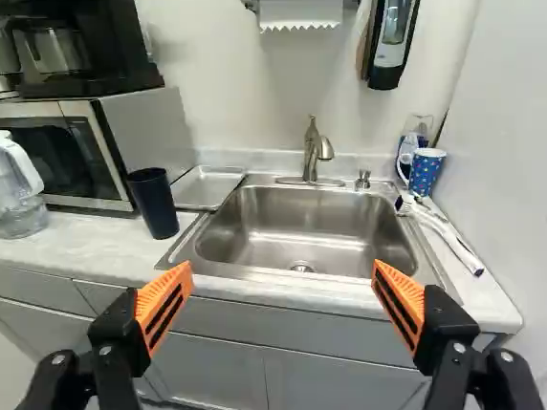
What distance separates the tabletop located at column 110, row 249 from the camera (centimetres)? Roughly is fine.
55 cm.
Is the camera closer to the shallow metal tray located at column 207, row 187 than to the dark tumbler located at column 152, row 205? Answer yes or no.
No.
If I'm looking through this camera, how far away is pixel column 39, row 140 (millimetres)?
578 mm.
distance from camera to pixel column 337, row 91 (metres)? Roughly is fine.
0.75 m.
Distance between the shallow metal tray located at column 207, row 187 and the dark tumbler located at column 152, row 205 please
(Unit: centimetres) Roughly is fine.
29 cm.
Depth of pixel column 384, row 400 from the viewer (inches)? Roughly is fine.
21 in.
